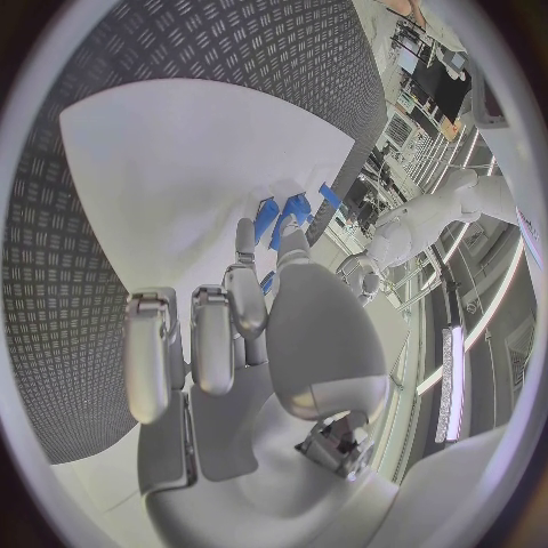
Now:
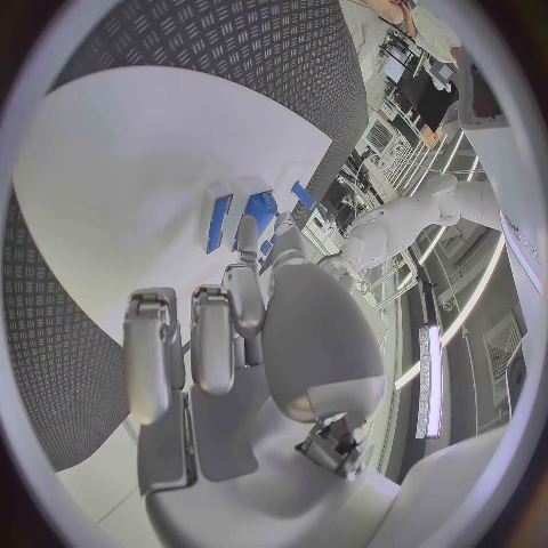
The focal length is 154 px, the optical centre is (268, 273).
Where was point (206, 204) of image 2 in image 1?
[249, 208]
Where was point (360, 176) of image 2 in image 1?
[382, 173]
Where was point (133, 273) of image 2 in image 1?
[181, 267]
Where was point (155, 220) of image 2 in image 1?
[206, 219]
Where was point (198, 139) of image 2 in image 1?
[246, 147]
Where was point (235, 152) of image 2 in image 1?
[275, 158]
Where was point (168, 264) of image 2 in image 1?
[212, 260]
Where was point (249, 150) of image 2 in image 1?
[286, 156]
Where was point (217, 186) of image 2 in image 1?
[259, 189]
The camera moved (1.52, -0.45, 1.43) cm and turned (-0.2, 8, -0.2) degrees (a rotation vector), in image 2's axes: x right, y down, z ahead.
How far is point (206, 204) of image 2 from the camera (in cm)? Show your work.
Match in image 1: (249, 208)
Lens distortion: too large to triangulate
Depth by eye ≈ 11.1 cm
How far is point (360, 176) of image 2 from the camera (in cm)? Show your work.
Match in image 1: (382, 173)
Lens distortion: too large to triangulate
Depth by eye ≈ 63.6 cm
